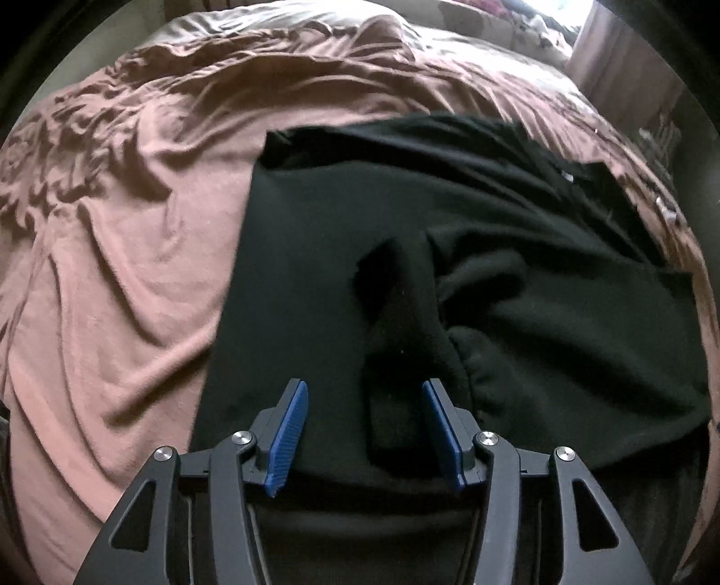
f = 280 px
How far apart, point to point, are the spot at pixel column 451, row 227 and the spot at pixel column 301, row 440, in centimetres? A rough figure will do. 14
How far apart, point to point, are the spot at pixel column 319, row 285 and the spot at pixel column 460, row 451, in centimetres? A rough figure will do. 10
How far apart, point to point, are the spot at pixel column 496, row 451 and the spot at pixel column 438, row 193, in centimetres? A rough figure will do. 17
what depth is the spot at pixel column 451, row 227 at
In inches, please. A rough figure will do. 6
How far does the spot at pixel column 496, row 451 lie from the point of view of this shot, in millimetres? 66
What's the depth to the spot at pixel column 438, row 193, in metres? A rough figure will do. 0.18
